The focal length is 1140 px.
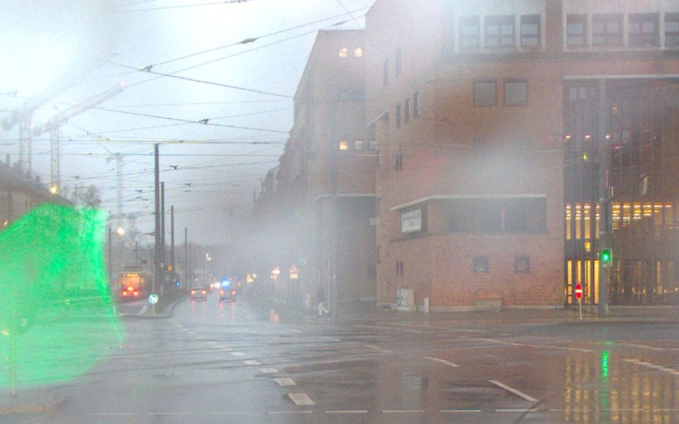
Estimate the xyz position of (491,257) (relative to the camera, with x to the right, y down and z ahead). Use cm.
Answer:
(889, 253, 6608)

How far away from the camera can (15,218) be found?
11.2m

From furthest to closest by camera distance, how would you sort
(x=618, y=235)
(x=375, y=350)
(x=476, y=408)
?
(x=618, y=235) > (x=375, y=350) > (x=476, y=408)

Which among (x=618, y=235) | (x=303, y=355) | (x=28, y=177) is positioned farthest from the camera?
(x=303, y=355)

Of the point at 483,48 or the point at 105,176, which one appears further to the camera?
the point at 483,48

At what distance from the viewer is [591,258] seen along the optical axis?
2559 inches

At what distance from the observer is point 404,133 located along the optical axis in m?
74.8

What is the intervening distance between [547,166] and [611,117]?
4.57 m

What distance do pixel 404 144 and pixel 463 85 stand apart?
855cm

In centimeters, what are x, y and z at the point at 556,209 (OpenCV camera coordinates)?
(1270, -13, 6568)

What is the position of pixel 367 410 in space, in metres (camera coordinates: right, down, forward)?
(0.34, 2.32, 13.87)

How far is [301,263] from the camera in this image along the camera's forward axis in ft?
260

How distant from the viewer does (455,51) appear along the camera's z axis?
67311 millimetres

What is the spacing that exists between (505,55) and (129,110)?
5801 centimetres

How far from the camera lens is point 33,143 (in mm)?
11297

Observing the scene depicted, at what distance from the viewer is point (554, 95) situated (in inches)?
2602

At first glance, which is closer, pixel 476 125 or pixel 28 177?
pixel 28 177

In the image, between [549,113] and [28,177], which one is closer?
[28,177]

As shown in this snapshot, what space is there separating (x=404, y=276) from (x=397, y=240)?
11.1ft

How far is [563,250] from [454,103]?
10.4m

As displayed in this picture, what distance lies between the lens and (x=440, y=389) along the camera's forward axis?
222ft

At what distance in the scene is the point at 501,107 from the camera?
218 ft

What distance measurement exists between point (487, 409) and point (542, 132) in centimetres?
5374
